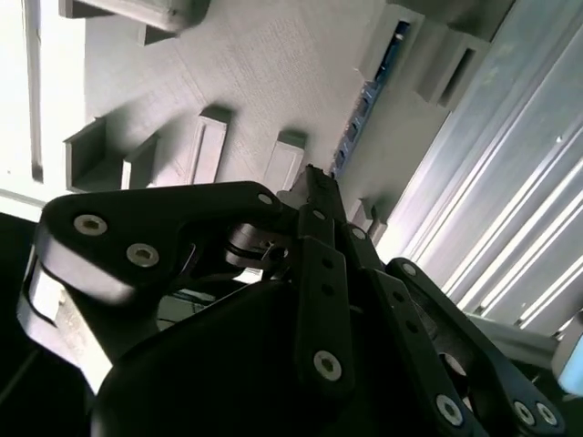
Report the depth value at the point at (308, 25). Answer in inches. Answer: 7.4
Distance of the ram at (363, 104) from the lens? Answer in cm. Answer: 19.1
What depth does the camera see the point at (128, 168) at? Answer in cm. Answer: 19.4
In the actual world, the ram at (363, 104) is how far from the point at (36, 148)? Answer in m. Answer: 0.217
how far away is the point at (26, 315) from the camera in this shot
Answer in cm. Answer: 8.3
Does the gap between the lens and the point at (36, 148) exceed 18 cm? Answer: yes
